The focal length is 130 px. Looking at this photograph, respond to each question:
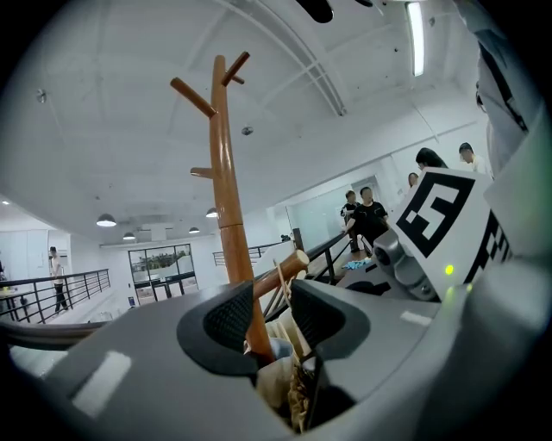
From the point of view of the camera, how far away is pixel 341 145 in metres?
2.419

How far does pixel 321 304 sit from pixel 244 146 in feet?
11.655

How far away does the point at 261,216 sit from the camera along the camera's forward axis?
4.745m

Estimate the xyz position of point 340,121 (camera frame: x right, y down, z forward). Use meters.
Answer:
(1.441, -2.160, 2.261)

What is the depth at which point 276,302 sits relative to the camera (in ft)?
7.542

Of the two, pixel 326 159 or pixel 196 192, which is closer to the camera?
pixel 326 159

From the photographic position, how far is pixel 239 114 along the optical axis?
6.735 feet

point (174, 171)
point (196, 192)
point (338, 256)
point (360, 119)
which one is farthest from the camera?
point (196, 192)

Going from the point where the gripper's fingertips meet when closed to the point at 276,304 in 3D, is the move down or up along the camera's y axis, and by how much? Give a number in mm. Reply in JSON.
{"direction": "down", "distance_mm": 1612}

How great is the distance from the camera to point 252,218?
16.395ft

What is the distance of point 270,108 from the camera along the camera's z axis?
2.050m

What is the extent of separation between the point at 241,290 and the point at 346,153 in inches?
124.35

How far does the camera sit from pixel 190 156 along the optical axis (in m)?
2.680

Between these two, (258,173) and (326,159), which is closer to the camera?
(326,159)

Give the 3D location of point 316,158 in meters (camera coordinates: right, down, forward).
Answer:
(0.984, -1.452, 2.818)

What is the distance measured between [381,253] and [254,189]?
4.230 m

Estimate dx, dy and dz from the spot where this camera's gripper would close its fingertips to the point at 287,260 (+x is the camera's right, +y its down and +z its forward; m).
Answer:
(0.004, -0.015, 0.006)

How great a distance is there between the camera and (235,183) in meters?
0.169

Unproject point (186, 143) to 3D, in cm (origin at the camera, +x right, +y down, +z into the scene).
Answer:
(-193.1, -168.6, 231.0)

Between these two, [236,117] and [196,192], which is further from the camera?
[196,192]

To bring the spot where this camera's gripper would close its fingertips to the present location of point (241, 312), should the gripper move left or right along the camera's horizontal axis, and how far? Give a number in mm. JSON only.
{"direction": "left", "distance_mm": 30}

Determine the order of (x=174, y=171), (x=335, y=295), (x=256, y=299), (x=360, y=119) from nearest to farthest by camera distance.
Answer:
(x=335, y=295), (x=256, y=299), (x=360, y=119), (x=174, y=171)

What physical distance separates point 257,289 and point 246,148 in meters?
3.546

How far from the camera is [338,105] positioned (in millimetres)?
1921

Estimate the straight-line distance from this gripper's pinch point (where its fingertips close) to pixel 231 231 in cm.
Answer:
8.4

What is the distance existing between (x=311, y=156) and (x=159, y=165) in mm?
3816

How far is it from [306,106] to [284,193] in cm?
218.2
